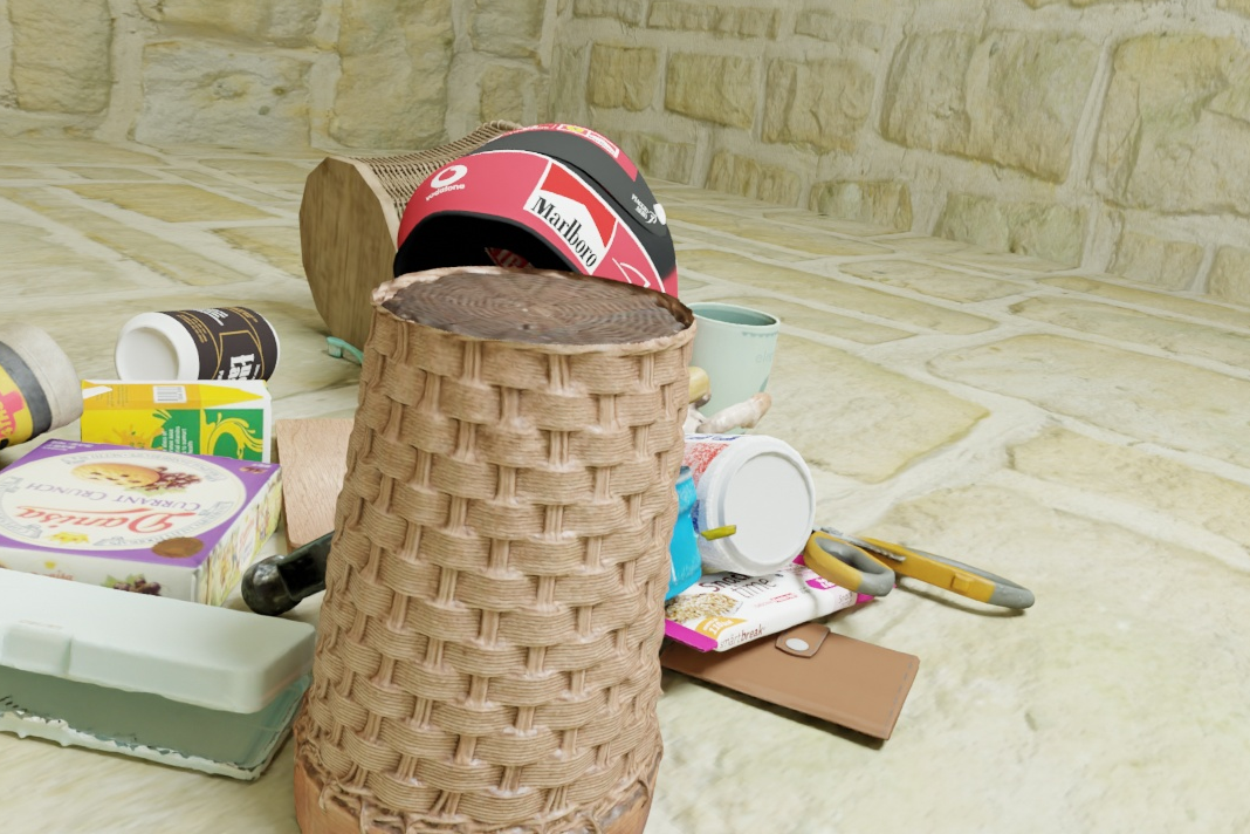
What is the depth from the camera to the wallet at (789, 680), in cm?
56.9
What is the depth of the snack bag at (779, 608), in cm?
61.0
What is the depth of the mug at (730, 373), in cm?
95.6
